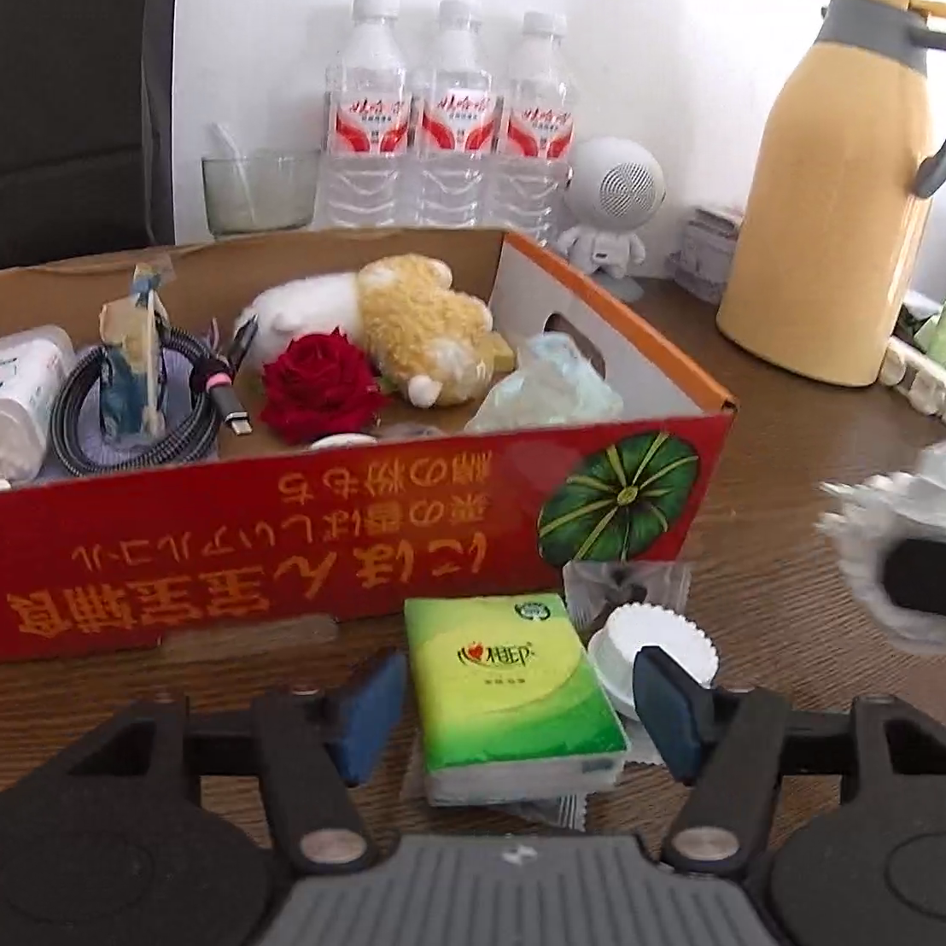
Q1. Sweeping your eyes across the image from left to right, which do you reach first, the green tissue pack near (512, 691) or the white lid near (673, 630)? Answer in JSON.
A1. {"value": "the green tissue pack"}

Q2. Pushing the red cardboard box near (252, 546) from its left side in the image, would it travel toward the middle or the edge of the photo? Answer in JSON.
A2. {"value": "the middle"}

Q3. If someone pokes the right side of the white lid near (673, 630) from the camera's perspective, does it slide farther or closer with respect to the green tissue pack near (512, 691)? Answer in JSON.
A3. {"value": "closer"}

Q4. If someone blew on the red cardboard box near (252, 546) from the side facing the middle of the photo, which way would it drift in the image, left or right? Answer in JSON.
A4. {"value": "left"}

